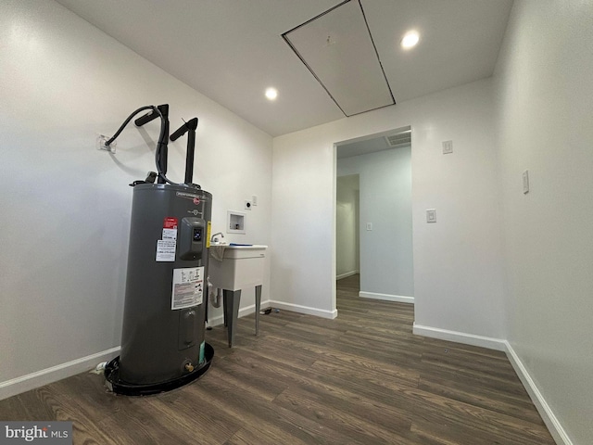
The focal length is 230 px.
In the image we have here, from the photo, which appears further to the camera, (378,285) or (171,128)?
(378,285)

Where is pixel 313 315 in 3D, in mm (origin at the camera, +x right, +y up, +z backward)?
(213, -1157, -2867)

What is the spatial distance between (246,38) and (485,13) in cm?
167

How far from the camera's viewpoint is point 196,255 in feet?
4.90

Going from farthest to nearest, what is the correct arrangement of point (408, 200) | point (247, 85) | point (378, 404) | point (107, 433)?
point (408, 200) → point (247, 85) → point (378, 404) → point (107, 433)

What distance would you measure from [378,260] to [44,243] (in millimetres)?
3921

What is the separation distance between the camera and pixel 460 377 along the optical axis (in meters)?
1.54

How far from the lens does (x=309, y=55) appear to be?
1920 mm

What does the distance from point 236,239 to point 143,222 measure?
4.57ft

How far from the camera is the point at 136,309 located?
1.38 meters

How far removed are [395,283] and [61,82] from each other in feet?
14.1

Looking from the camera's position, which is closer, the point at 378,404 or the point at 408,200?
the point at 378,404

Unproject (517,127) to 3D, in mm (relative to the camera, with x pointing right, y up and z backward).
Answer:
(1421, 611, -1484)

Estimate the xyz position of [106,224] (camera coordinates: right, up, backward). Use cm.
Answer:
(-139, -2, -169)

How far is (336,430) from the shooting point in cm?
109

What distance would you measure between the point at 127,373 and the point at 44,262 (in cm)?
85

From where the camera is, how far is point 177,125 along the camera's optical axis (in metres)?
2.21

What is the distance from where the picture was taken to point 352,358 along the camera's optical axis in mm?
1794

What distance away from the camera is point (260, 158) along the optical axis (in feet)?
10.5

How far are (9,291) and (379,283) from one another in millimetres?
4023

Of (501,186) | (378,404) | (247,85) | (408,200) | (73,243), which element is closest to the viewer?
(378,404)

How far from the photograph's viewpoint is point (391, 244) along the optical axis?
3.86 meters

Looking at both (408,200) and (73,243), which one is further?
(408,200)
